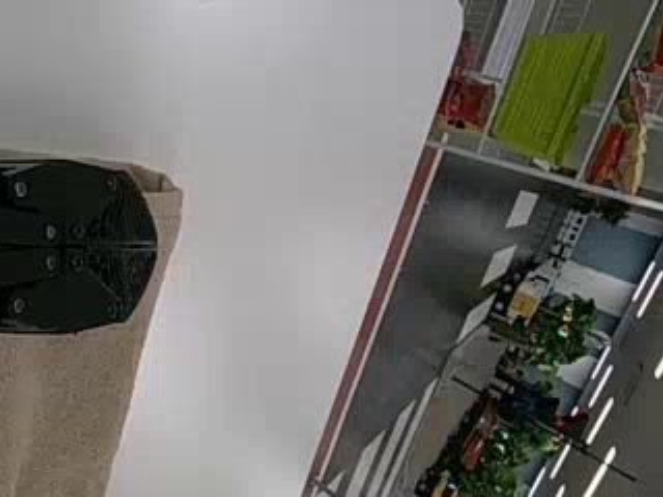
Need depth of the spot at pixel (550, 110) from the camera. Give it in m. 1.26 m
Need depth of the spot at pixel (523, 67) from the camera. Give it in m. 1.30 m
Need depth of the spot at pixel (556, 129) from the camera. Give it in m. 1.26 m
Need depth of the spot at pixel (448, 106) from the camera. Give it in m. 1.47 m
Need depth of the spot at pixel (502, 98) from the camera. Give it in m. 1.35 m
